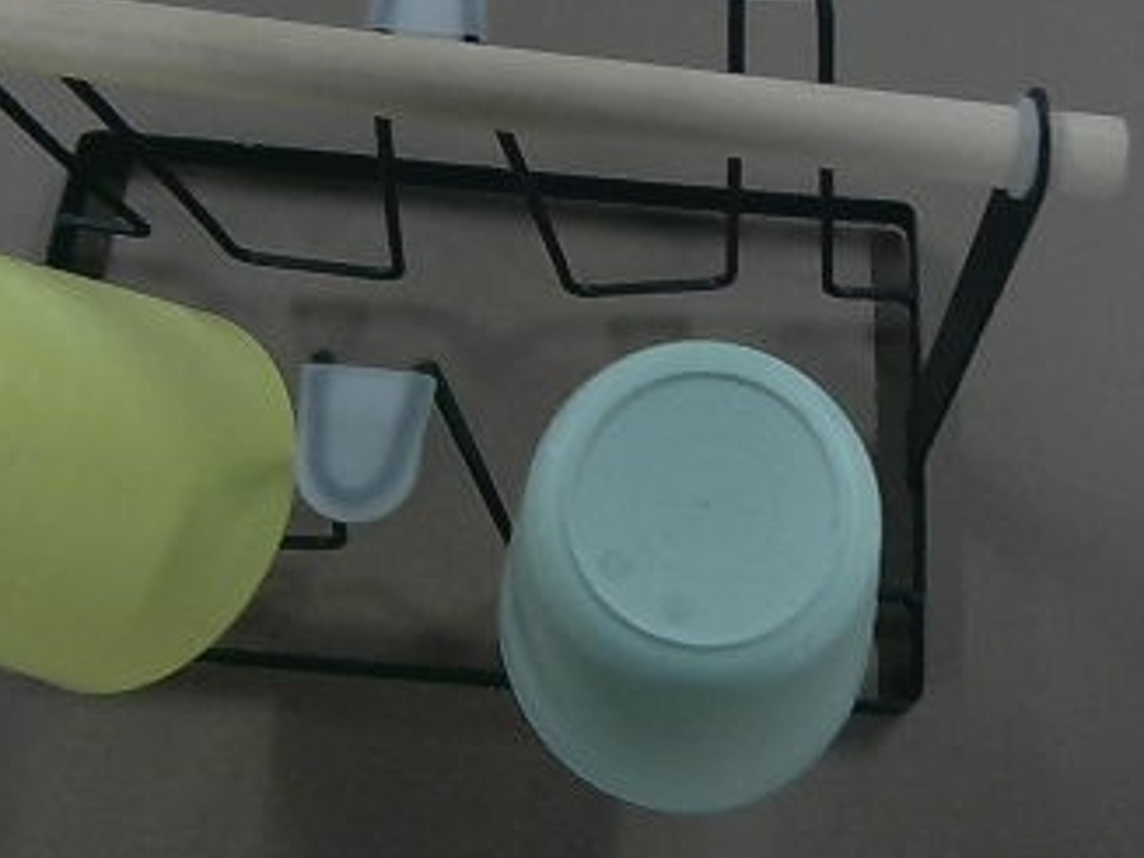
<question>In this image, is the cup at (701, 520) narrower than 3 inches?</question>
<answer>Yes.</answer>
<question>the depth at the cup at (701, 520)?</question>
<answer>Roughly 261 millimeters.</answer>
